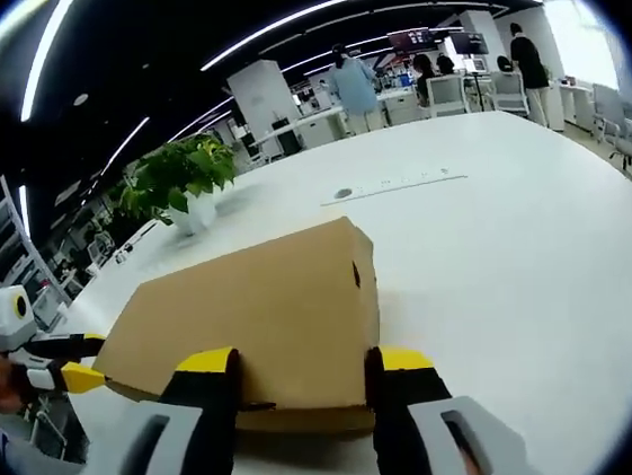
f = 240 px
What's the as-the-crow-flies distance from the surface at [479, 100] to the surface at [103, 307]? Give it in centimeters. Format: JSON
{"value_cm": 411.1}
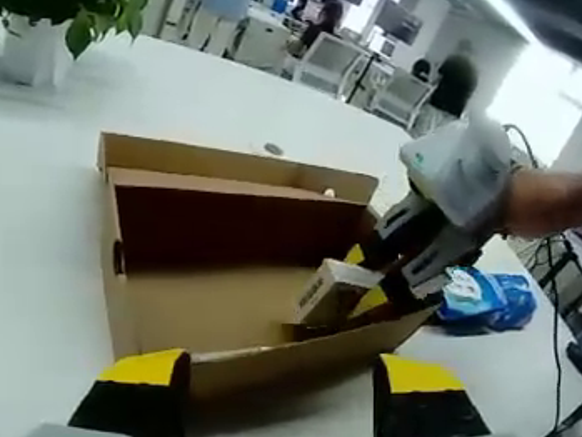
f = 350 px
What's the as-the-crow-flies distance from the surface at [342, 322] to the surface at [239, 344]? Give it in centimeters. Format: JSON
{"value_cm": 9.6}
